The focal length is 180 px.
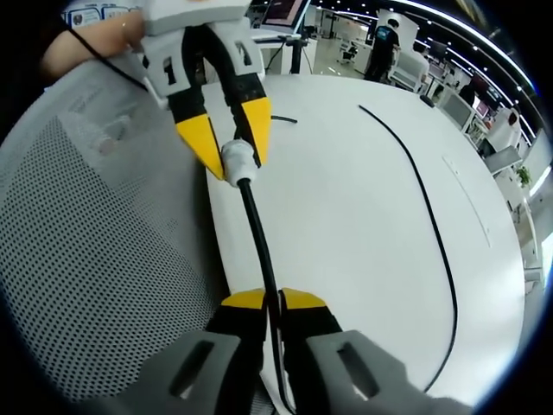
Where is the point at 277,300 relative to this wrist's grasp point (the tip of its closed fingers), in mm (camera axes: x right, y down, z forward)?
(-3, -6, -24)

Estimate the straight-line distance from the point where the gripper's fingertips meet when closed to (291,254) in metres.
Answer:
0.072

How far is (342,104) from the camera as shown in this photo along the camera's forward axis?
386mm

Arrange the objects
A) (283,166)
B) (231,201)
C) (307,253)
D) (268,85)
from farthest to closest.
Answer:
(268,85), (283,166), (231,201), (307,253)

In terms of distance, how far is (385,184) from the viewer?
0.258 meters

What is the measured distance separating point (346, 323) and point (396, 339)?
0.262 ft

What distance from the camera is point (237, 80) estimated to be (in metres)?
0.101

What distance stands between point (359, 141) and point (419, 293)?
0.284 metres

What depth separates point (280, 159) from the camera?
26.7 centimetres

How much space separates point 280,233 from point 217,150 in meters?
0.126

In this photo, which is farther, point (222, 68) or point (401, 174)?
point (401, 174)

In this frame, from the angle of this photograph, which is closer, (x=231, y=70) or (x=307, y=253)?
(x=231, y=70)

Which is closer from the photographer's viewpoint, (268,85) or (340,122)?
(340,122)

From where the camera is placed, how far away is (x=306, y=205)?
22.9 cm

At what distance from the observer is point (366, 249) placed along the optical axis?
0.663 feet

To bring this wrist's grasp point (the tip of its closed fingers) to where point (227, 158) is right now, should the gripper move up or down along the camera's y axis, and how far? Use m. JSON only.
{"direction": "up", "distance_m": 0.093}

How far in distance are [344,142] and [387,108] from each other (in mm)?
308

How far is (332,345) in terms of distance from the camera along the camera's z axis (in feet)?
0.159

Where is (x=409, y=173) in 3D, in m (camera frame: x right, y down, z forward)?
(0.255, -0.069, 0.279)

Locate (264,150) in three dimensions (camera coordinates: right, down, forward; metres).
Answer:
(-0.008, -0.040, 0.122)

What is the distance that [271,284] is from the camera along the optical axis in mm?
109

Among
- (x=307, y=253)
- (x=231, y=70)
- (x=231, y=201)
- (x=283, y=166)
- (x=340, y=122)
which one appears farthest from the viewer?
(x=340, y=122)

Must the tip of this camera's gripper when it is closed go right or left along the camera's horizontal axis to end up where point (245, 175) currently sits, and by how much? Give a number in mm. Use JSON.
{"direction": "left", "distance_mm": 22}

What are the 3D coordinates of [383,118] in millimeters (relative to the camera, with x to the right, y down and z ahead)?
(282, -241, 380)

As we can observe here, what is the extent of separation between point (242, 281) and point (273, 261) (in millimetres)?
40

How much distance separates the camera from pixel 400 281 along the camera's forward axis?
0.594 ft
